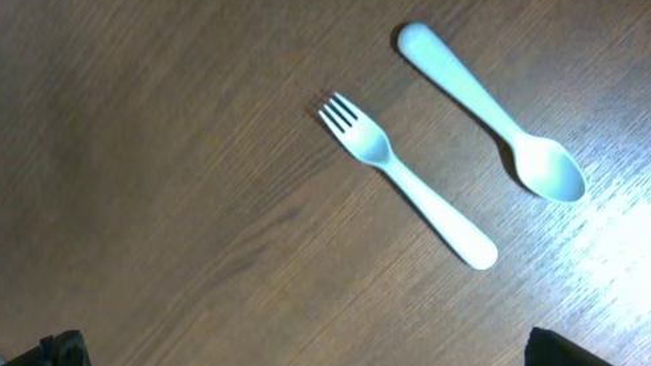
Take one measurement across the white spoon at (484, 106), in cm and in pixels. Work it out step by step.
True span ≈ 16.0 cm
Edge pixels: (405, 27), (577, 199)
Span in the image = √((577 − 405)² + (199 − 27)²) = 243 px
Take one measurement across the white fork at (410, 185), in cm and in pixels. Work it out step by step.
True span ≈ 16.0 cm
Edge pixels: (327, 102), (490, 265)
Span in the image = √((490 − 327)² + (265 − 102)²) = 231 px
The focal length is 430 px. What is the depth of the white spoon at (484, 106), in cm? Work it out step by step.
Depth = focal length × true span / span in the image = 430 × 16.0 / 243 = 28.3 cm
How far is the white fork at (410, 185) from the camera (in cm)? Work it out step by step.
Depth = focal length × true span / span in the image = 430 × 16.0 / 231 = 29.8 cm
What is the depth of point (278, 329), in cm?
32.4
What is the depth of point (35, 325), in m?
0.340
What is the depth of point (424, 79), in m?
0.288
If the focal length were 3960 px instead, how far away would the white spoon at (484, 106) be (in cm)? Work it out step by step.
Depth = focal length × true span / span in the image = 3960 × 16.0 / 243 = 260.7 cm
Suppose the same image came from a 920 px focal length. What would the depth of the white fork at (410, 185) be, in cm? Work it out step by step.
Depth = focal length × true span / span in the image = 920 × 16.0 / 231 = 63.7 cm
